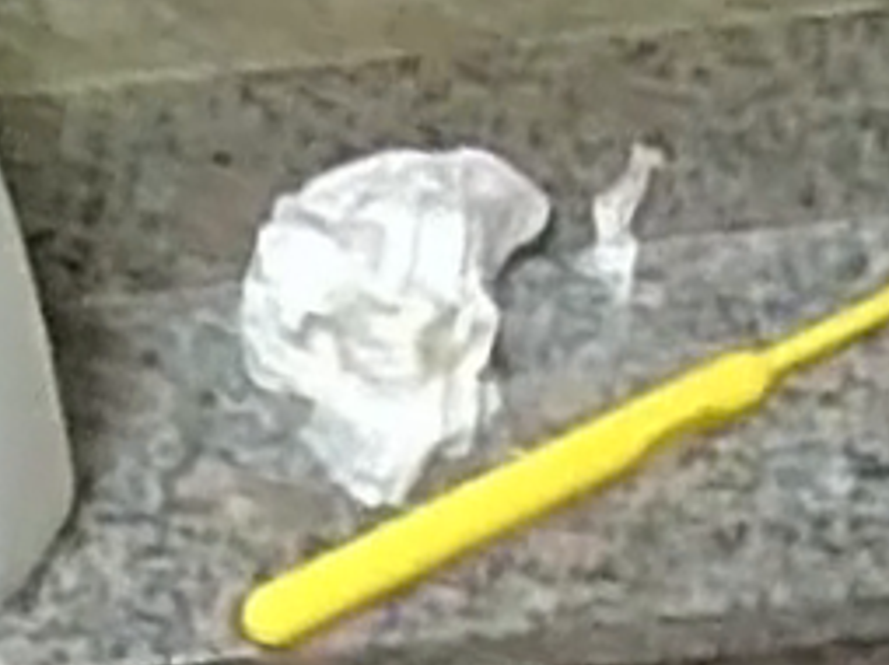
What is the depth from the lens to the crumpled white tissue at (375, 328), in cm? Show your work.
Edge pixels: (397, 148), (397, 505)
Actual span parallel to the image plane: about 7.0 cm
Span in pixels = 505 - 148 = 357 px
Focal length: about 2520 px
Depth = focal length * actual span / span in pixels = 2520 * 7.0 / 357 = 49.4 cm
